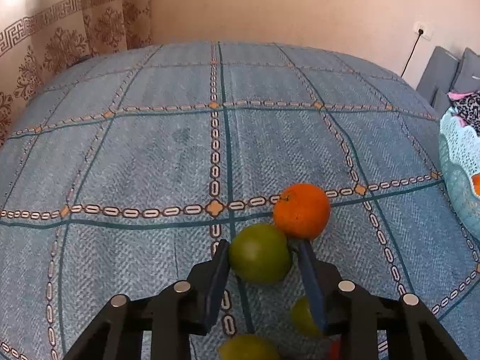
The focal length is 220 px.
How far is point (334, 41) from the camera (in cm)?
94.3
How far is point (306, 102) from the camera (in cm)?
25.6
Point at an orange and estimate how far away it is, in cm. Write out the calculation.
Pixel: (301, 213)
Opposite edges: (279, 199), (326, 223)
Span in pixels = sqrt((326 - 279)^2 + (223 - 199)^2) = 53 px
True span ≈ 3.3 cm
Depth = focal length * true span / span in pixels = 220 * 3.3 / 53 = 13.7 cm
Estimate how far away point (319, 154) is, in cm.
20.2
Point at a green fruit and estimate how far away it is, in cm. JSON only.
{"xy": [259, 256], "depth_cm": 10.4}
